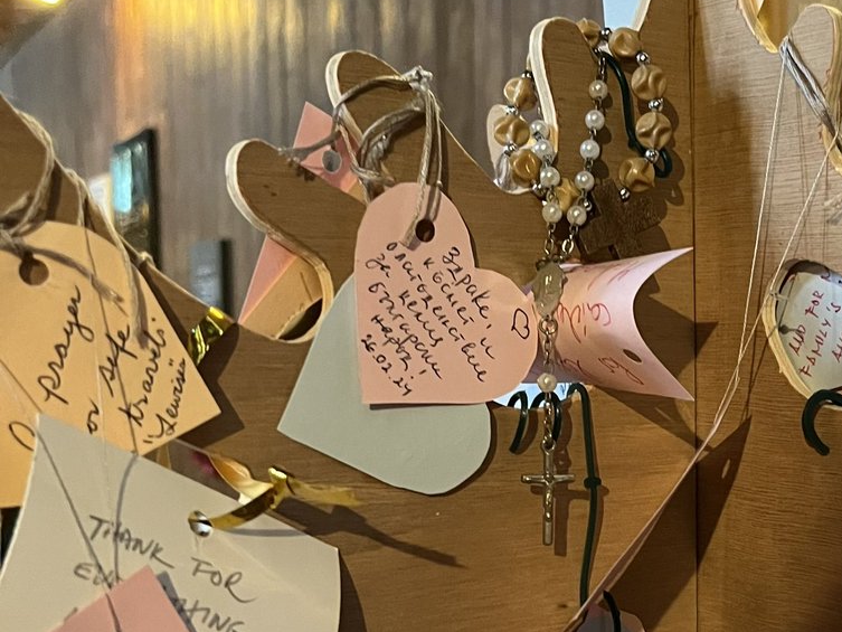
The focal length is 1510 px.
Estimate the actual length of the cross pendant. [centimeters] 3.1
Where along the depth axis is the pink heart tag at pixel <434, 309>, counting from the camera? [centimeters] 40.4
Actual length of the pink heart tag at pixel <434, 309>, please. [centimeters] 6.1
